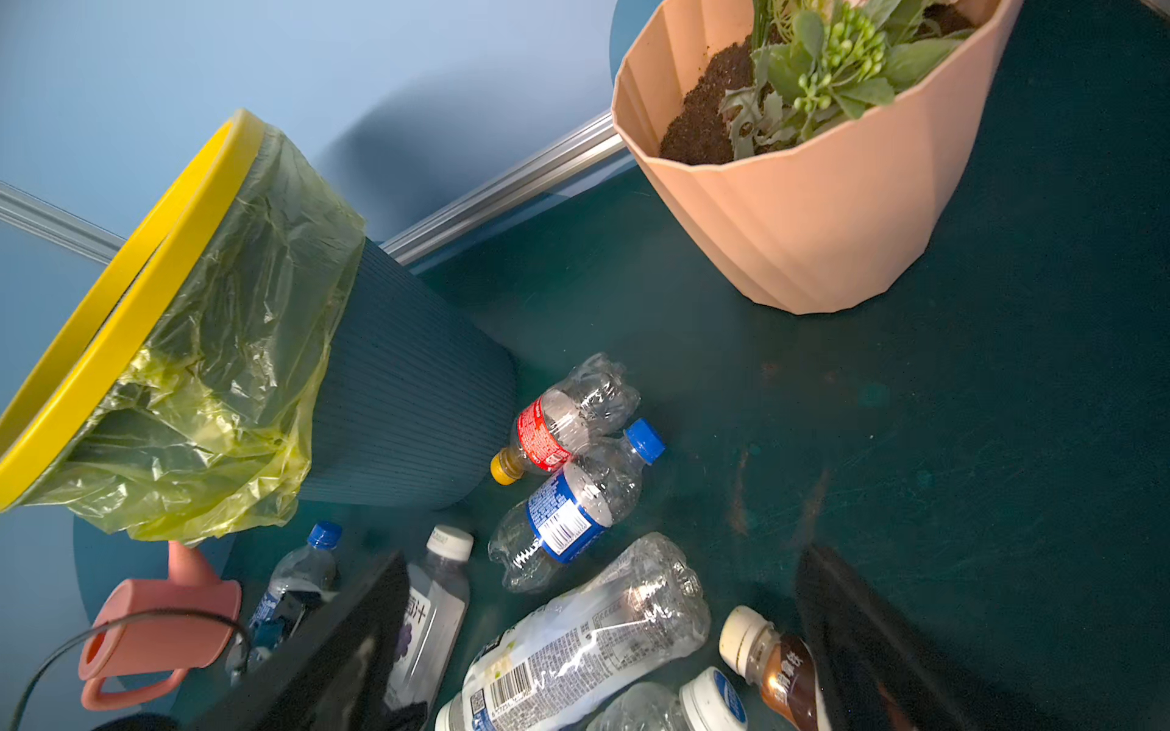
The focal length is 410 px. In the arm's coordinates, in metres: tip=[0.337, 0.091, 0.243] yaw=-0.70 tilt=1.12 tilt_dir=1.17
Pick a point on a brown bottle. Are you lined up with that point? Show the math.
Brown bottle: pixel (769, 656)
Going straight down, the gripper lands at: (772, 596)
Gap right in the picture ≈ -0.002 m
Gap up in the picture ≈ -0.026 m
Picture right, in the arm's axes = (cos(yaw), sin(yaw)) = (cos(-0.70), sin(-0.70)) = (0.765, -0.644)
Picture up, in the arm's axes = (-sin(yaw), cos(yaw)) = (0.644, 0.765)
Move = gap right · picture right + gap up · picture up = -0.002 · (0.765, -0.644) + (-0.026) · (0.644, 0.765) = (-0.018, -0.019) m
New position = tip + move = (0.337, 0.091) + (-0.018, -0.019) = (0.319, 0.072) m
Distance to move = √((-0.018)² + (-0.019)²) = 0.026 m
Lined up (within 0.02 m)? 0.026 ≥ 0.02, so no
